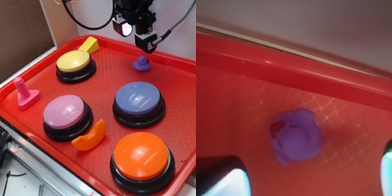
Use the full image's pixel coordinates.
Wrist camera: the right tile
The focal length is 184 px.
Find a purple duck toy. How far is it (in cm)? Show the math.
Position in the image: (295, 135)
Endpoints: (289, 111), (302, 160)
Apparent size = sqrt((302 - 289)^2 + (160 - 111)^2) = 51 px
True size: about 4.1 cm
Depth = focal length * true size / apparent size = 184 * 4.1 / 51 = 14.8 cm
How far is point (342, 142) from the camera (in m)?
0.153
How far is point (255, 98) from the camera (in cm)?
14.9
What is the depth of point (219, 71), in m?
0.148
